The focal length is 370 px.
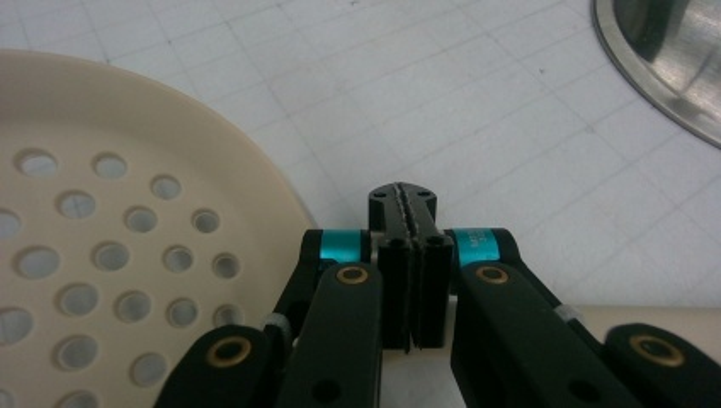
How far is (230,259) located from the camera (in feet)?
0.319

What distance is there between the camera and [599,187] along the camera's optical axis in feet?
0.403

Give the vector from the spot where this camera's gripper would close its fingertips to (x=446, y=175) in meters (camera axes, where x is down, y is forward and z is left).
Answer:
(-0.016, 0.009, -0.020)

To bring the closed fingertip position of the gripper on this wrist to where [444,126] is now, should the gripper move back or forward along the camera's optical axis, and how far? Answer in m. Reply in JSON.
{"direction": "forward", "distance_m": 0.019}

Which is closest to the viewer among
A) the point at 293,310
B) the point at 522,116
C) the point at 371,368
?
the point at 371,368

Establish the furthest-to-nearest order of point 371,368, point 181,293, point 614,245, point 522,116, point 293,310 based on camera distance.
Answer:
point 522,116
point 614,245
point 181,293
point 293,310
point 371,368

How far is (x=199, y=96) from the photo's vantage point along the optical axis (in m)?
0.133

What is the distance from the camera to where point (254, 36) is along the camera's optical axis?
0.148 meters

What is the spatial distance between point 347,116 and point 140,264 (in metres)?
0.079

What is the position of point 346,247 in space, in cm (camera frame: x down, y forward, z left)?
(0.9, 8.0, 0.3)

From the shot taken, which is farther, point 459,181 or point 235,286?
point 459,181

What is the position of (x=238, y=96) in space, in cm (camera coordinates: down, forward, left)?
(-3.9, 13.4, 4.4)

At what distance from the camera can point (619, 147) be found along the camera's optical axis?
5.16 inches

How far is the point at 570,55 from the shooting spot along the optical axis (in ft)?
0.501

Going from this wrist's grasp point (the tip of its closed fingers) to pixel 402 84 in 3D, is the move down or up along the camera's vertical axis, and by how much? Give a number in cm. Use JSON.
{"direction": "up", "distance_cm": 5.2}

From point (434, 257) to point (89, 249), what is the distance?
88 mm

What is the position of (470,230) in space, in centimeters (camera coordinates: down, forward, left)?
(0.6, 8.0, -2.4)

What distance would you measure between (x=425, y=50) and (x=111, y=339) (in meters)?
0.142

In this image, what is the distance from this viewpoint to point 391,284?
0.244 feet

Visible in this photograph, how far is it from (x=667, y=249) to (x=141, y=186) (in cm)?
15.7

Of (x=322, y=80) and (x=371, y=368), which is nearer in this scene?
(x=371, y=368)

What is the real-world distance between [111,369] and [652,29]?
22.7cm

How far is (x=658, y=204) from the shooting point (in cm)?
12.1

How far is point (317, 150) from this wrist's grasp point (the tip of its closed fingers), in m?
0.036

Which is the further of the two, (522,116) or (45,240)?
(522,116)

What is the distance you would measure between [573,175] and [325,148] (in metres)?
0.084

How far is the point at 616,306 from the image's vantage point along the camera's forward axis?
100mm
